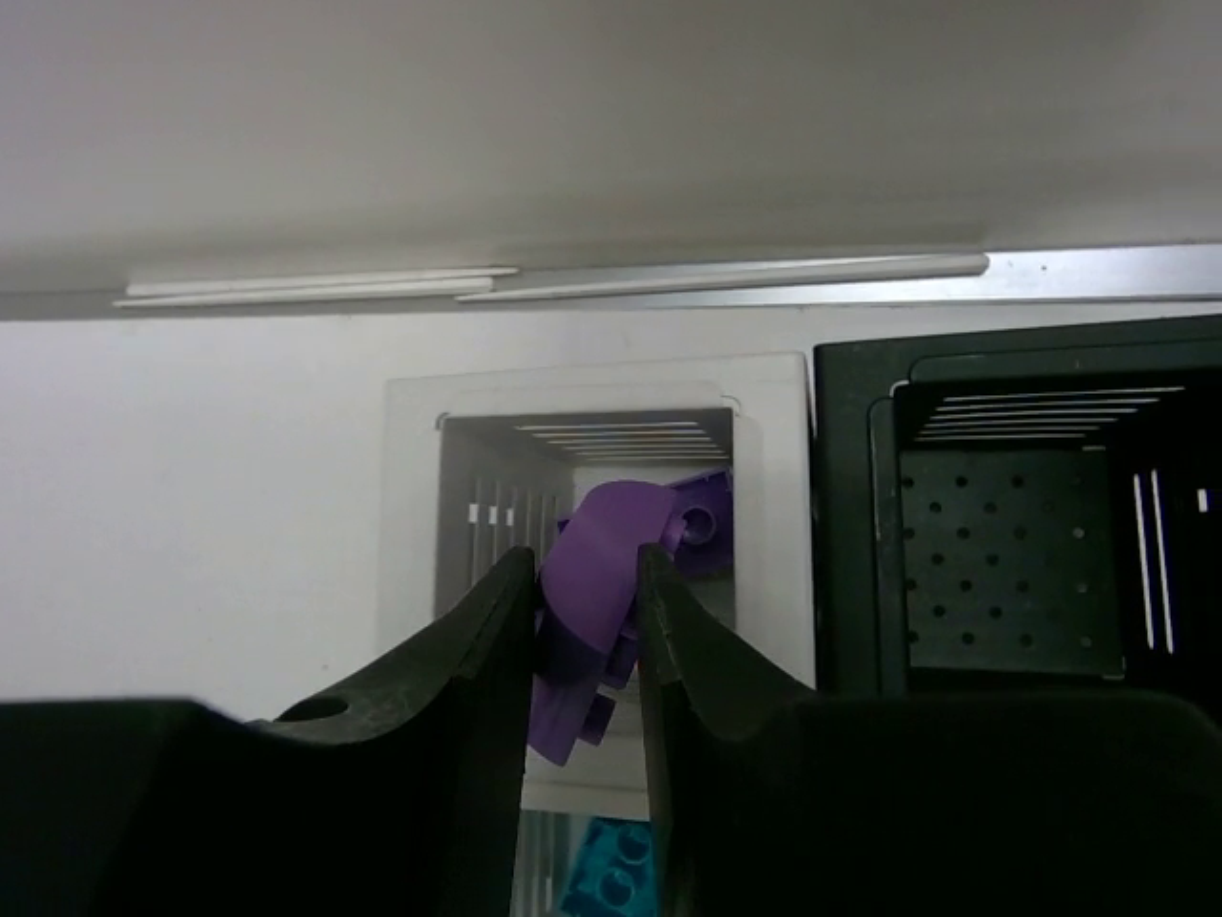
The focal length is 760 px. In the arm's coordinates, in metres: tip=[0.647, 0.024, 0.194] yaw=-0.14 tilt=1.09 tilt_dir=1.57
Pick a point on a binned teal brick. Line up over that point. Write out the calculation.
Binned teal brick: at (615, 866)
Spot straight below the gripper: (588, 561)
Offset right in the image ≈ -0.028 m, after correcting for the viewing angle (in raw pixels, the point is right of the landing spot)
Offset up in the image ≈ -0.094 m
Image right, in the arm's axes = (cos(yaw), sin(yaw)) = (cos(-0.14), sin(-0.14)) = (0.990, -0.140)
Image up, in the arm's axes = (-sin(yaw), cos(yaw)) = (0.140, 0.990)
Move = offset right · image right + offset up · image up = -0.028 · (0.990, -0.140) + (-0.094) · (0.140, 0.990) = (-0.041, -0.089) m
Target = tip + move = (0.647, 0.024) + (-0.041, -0.089) = (0.606, -0.065) m
Distance to move = √((-0.041)² + (-0.089)²) = 0.098 m
Already lined up (within 0.02 m)? 0.098 ≥ 0.02, so no
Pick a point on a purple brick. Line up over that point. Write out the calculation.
Purple brick: at (615, 535)
Spot straight below the gripper: (588, 561)
Offset right in the image ≈ 0.003 m
Offset up in the image ≈ 0.006 m
Image right, in the arm's axes = (cos(yaw), sin(yaw)) = (cos(-0.14), sin(-0.14)) = (0.990, -0.140)
Image up, in the arm's axes = (-sin(yaw), cos(yaw)) = (0.140, 0.990)
Move = offset right · image right + offset up · image up = 0.003 · (0.990, -0.140) + 0.006 · (0.140, 0.990) = (0.004, 0.006) m
Target = tip + move = (0.647, 0.024) + (0.004, 0.006) = (0.651, 0.030) m
Distance to move = √(0.004² + 0.006²) = 0.007 m
Already lined up (within 0.02 m)? 0.007 < 0.02, so yes
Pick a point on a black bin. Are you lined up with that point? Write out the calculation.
Black bin: at (993, 553)
Spot straight below the gripper: (588, 561)
Offset right in the image ≈ 0.101 m
Offset up in the image ≈ 0.008 m
Image right, in the arm's axes = (cos(yaw), sin(yaw)) = (cos(-0.14), sin(-0.14)) = (0.990, -0.140)
Image up, in the arm's axes = (-sin(yaw), cos(yaw)) = (0.140, 0.990)
Move = offset right · image right + offset up · image up = 0.101 · (0.990, -0.140) + 0.008 · (0.140, 0.990) = (0.101, -0.006) m
Target = tip + move = (0.647, 0.024) + (0.101, -0.006) = (0.748, 0.018) m
Distance to move = √(0.101² + (-0.006)²) = 0.101 m
Lined up (within 0.02 m)? 0.101 ≥ 0.02, so no
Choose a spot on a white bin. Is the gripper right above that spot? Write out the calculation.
White bin: at (411, 497)
Spot straight below the gripper: (588, 561)
Offset right in the image ≈ -0.055 m
Offset up in the image ≈ 0.018 m
Image right, in the arm's axes = (cos(yaw), sin(yaw)) = (cos(-0.14), sin(-0.14)) = (0.990, -0.140)
Image up, in the arm's axes = (-sin(yaw), cos(yaw)) = (0.140, 0.990)
Move = offset right · image right + offset up · image up = -0.055 · (0.990, -0.140) + 0.018 · (0.140, 0.990) = (-0.052, 0.026) m
Target = tip + move = (0.647, 0.024) + (-0.052, 0.026) = (0.595, 0.050) m
Distance to move = √((-0.052)² + 0.026²) = 0.058 m
Lined up (within 0.02 m)? 0.058 ≥ 0.02, so no
